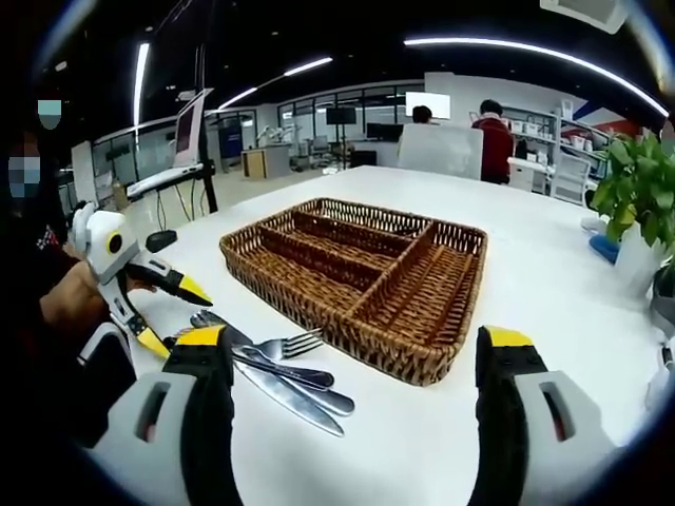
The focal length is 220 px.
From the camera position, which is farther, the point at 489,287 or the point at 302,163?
the point at 302,163

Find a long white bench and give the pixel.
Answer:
(548, 285)

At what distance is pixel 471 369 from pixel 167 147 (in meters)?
6.20

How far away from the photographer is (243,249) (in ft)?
1.18

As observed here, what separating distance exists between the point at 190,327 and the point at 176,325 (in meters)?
0.03

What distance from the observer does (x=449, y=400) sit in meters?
0.14

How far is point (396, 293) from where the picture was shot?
26.7 centimetres

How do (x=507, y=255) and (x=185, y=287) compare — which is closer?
(x=185, y=287)

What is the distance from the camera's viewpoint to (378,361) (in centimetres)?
17.5

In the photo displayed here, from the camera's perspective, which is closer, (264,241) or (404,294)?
(404,294)

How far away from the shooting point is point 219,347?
0.08 metres

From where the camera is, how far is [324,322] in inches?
7.84

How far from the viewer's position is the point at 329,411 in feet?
0.45

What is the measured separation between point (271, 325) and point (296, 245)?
130 mm

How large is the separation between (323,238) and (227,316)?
222 mm

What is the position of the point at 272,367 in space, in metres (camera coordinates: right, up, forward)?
(-0.070, -0.120, 0.173)

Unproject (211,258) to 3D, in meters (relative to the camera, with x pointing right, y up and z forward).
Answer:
(-0.261, -0.041, 0.368)

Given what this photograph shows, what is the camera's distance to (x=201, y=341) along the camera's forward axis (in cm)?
7.4
